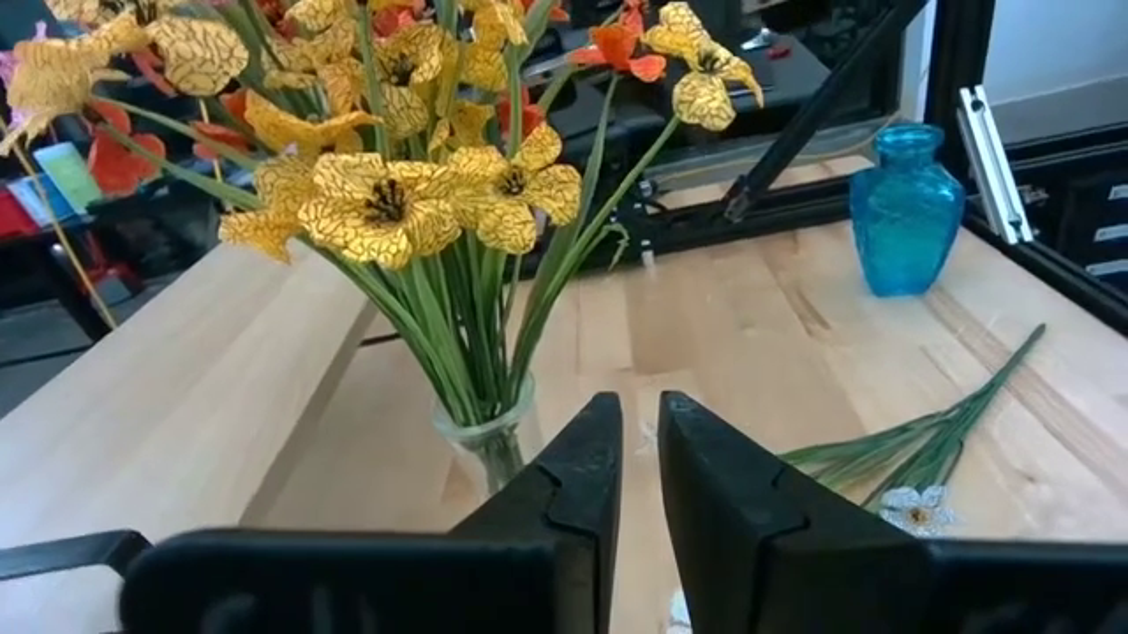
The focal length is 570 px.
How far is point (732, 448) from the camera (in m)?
0.080
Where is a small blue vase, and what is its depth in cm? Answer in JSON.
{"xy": [906, 194], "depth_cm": 42.5}
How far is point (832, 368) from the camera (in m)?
0.418
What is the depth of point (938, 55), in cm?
51.9
